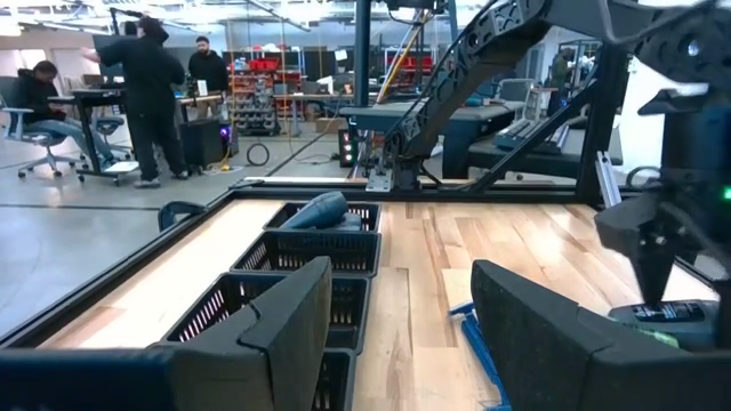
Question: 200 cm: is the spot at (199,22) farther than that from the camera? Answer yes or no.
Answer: Yes.

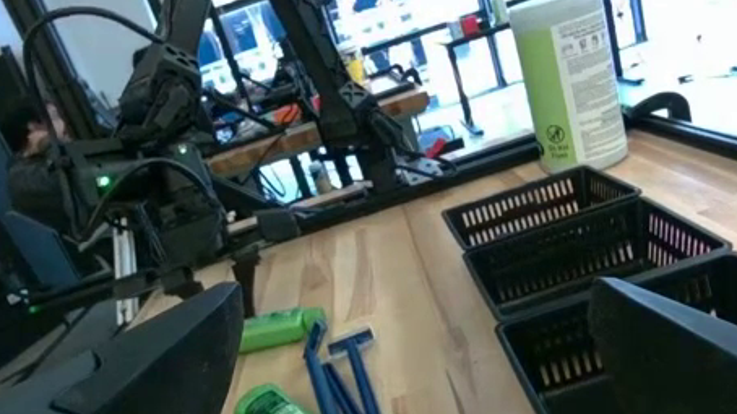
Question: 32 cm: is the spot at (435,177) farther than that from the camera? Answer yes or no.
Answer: Yes.

